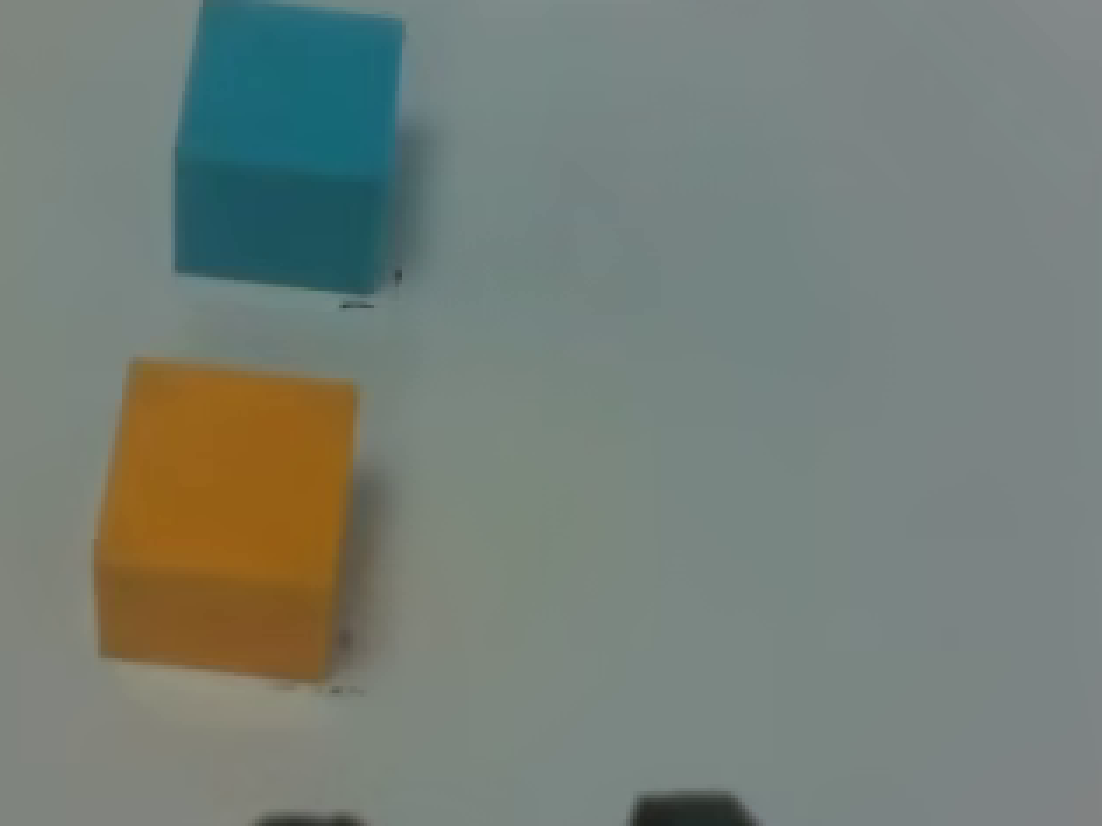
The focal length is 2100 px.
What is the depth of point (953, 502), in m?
0.40
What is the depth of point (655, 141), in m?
0.45
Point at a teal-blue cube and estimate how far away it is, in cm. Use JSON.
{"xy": [288, 92], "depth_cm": 40.0}
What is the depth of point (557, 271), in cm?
43.0
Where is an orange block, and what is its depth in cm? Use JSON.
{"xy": [236, 460], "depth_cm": 35.6}
